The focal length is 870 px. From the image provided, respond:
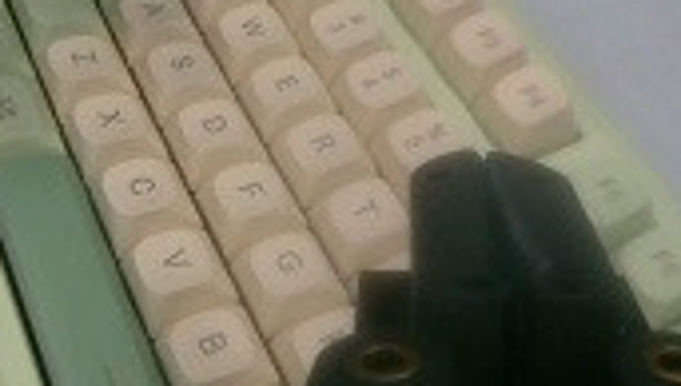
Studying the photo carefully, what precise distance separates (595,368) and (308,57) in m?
0.139

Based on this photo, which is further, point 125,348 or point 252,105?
point 252,105

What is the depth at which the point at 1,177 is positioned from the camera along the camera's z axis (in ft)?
0.577

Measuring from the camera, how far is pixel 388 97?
0.189m

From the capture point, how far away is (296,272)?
165 millimetres

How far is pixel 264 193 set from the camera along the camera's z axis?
0.577 feet

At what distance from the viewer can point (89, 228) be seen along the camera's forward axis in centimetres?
17.2

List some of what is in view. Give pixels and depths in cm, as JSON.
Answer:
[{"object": "keyboard", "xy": [228, 101], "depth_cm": 19.3}]

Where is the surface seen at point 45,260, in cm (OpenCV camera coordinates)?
(-5.4, 1.3, 16.6)

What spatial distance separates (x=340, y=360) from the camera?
2.90 inches

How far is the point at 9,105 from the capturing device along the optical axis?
186 millimetres

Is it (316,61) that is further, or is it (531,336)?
(316,61)

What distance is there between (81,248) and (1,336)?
2.1 centimetres

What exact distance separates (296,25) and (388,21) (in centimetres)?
2.2

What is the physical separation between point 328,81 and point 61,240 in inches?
2.69

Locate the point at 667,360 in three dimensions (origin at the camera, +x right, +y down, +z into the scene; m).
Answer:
(0.028, 0.015, 0.073)

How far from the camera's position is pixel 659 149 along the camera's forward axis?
23.5 cm

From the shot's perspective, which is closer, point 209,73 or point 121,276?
point 121,276
